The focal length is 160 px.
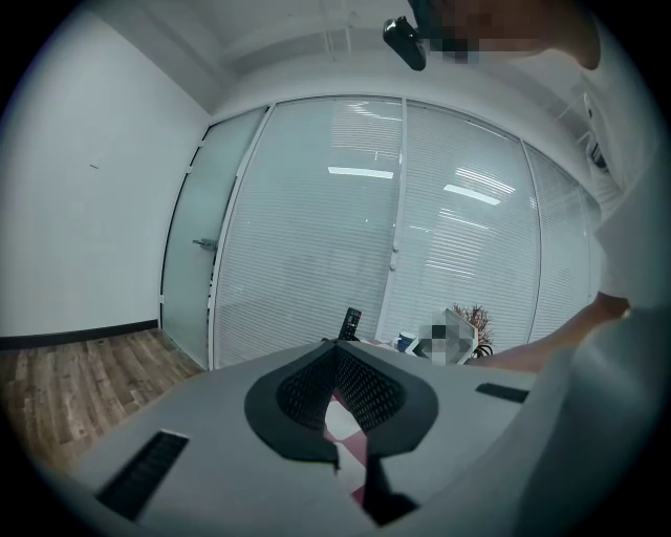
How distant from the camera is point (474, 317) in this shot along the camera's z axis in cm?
44.1

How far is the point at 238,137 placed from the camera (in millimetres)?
1020

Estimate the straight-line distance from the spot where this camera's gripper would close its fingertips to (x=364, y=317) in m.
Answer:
0.728

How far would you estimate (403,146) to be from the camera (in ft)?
2.616

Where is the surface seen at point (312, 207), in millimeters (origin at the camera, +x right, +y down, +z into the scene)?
(-125, -346, 872)

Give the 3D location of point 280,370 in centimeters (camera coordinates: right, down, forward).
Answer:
(-2.5, 4.8, 6.3)

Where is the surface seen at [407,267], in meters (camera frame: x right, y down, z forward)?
(0.372, 0.004, 0.769)

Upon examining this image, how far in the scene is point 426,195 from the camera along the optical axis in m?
0.769

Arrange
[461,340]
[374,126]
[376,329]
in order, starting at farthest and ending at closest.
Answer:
[374,126] → [376,329] → [461,340]

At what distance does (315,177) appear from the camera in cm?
88.1

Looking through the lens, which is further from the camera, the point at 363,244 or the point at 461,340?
the point at 363,244

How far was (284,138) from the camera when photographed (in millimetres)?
945

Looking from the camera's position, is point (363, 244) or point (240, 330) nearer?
point (363, 244)

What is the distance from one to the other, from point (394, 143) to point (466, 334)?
110.9cm

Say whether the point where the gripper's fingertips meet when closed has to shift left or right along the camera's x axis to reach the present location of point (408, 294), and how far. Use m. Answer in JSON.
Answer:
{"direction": "right", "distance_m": 0.368}

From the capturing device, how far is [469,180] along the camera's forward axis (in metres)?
0.725

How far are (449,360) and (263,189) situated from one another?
1.182 m

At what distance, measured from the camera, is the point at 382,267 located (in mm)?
791

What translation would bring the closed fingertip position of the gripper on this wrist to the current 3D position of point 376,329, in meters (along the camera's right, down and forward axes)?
(0.207, 0.267, 0.651)

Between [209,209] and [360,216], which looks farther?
[209,209]

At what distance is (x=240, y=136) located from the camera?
3.331ft

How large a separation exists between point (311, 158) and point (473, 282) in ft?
3.967

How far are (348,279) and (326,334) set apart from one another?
0.322m

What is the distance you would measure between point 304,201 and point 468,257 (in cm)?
97.9

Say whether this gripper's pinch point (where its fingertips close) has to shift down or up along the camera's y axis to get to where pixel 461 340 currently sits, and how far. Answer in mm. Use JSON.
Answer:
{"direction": "down", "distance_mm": 32}

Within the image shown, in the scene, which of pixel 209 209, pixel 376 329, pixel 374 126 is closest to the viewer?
pixel 376 329

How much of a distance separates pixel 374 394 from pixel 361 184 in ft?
3.106
